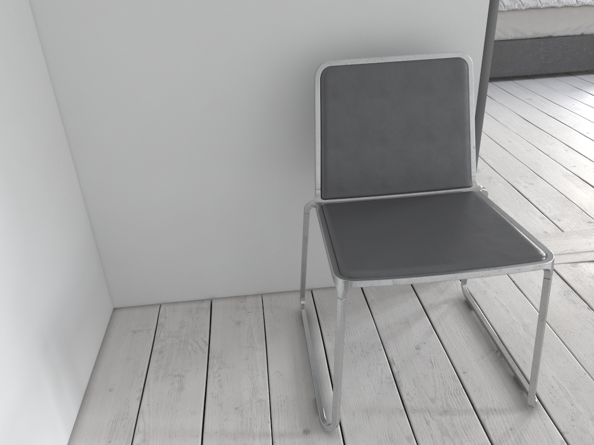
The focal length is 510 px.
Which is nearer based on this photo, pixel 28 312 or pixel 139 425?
pixel 28 312

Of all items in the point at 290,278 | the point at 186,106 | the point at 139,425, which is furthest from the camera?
the point at 290,278

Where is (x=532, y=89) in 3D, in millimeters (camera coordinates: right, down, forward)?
(1758, -982, 3845)

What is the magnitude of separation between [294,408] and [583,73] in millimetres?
4038

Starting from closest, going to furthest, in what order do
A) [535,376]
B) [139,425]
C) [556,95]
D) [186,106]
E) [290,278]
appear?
[535,376] → [139,425] → [186,106] → [290,278] → [556,95]

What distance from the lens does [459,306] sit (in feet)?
5.51

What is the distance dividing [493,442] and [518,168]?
172 cm

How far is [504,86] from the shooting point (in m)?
3.96

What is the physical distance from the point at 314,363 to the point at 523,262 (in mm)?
647

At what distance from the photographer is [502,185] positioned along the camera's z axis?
96.5 inches

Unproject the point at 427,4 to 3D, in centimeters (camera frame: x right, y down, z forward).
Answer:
(35, -58, 138)

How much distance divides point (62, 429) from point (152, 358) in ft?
1.06

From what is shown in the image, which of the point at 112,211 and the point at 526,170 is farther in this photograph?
the point at 526,170

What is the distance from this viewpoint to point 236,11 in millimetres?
1346

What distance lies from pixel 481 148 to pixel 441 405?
1885mm

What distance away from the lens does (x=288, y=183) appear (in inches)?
62.9

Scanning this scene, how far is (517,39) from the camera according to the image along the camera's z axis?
3.91 metres

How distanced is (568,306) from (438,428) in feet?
2.26

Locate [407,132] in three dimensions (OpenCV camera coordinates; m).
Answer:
(0.30, -0.24, 1.38)

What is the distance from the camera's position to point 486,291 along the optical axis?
5.71 ft

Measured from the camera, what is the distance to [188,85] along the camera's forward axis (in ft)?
4.67

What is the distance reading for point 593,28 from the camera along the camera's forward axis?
392 cm

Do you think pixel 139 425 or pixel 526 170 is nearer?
pixel 139 425
